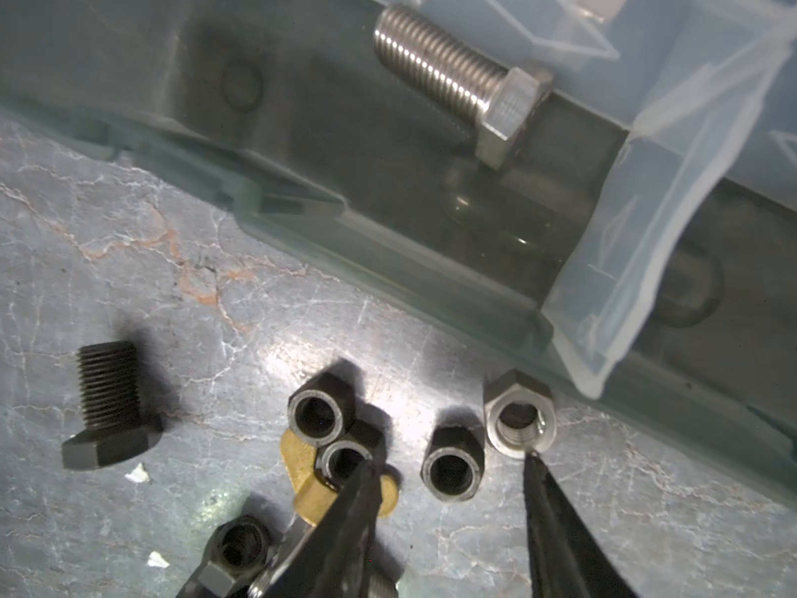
- Would the fingertips go beyond being level with the black nut near (x=452, y=469) if the gripper moved 4 centimeters the way it points?
- Yes
- Is the silver nut near (x=518, y=422) offset from the gripper's forward axis by at most 4 centimeters?
- Yes
- Compared with the black nut near (x=452, y=469), is the brass wing nut near (x=315, y=497) further right or left in the photo?
- Left
